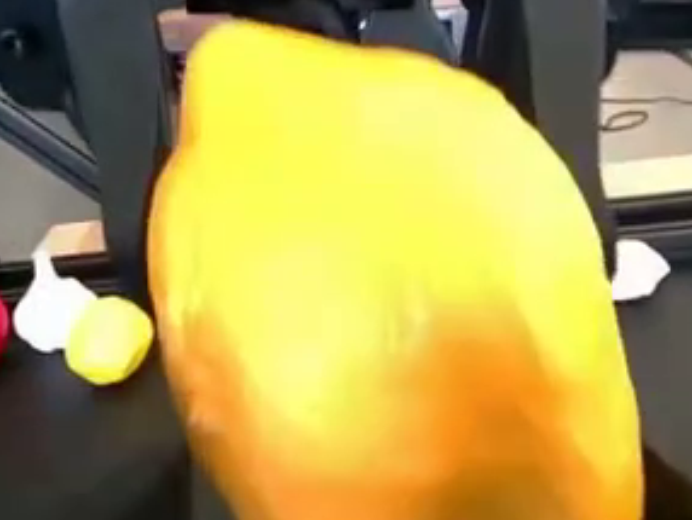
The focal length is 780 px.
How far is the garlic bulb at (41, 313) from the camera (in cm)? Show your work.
Physical size: about 5.1 cm
Endpoints: (25, 340), (63, 279)
Size in the image = sqrt((63 - 25)^2 + (340 - 279)^2) = 72 px
Distance = focal length * physical size / size in the image = 780 * 5.1 / 72 = 55.2 cm
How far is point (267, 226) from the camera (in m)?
0.076
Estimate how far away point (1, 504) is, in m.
0.420
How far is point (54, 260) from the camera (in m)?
0.637
